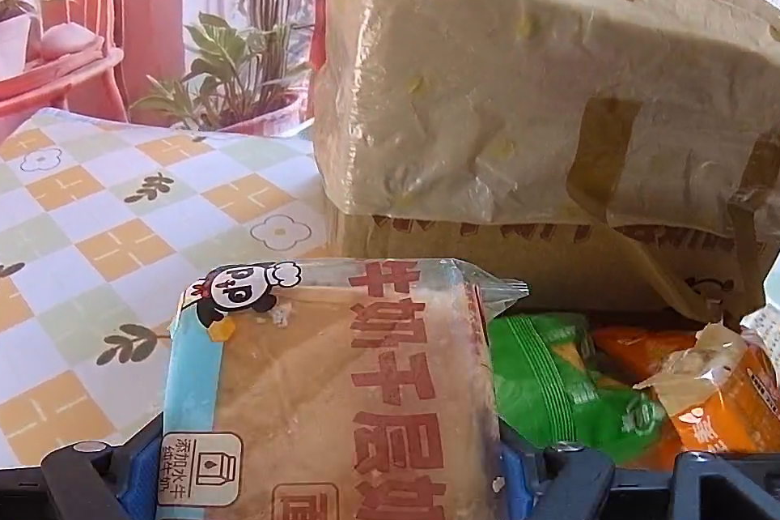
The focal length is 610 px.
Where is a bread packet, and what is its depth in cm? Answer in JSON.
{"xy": [331, 436], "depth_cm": 11.9}
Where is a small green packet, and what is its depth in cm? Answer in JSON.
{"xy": [551, 393], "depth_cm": 23.8}
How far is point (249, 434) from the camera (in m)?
0.120
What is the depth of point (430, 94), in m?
0.253
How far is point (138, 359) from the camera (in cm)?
33.9
